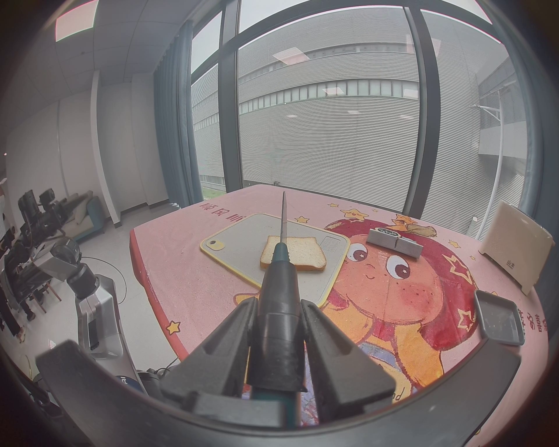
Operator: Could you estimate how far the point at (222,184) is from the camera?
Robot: 1689mm
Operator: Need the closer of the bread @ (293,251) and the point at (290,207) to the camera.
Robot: The bread @ (293,251)
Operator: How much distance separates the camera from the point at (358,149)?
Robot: 755mm
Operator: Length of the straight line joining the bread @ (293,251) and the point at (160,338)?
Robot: 219mm
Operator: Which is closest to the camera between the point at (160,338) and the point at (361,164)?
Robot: The point at (160,338)
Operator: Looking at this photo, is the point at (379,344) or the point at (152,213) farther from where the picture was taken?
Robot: The point at (152,213)
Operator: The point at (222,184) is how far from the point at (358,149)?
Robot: 1464mm
